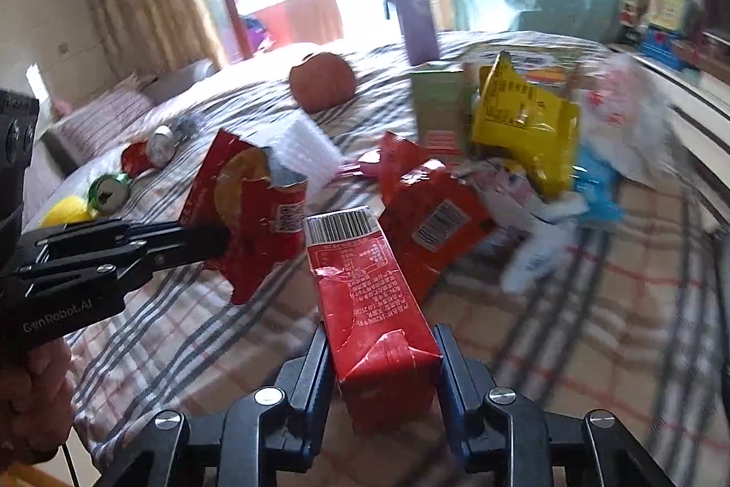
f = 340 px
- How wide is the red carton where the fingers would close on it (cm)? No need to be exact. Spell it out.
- three centimetres
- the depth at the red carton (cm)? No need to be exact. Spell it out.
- eleven centimetres
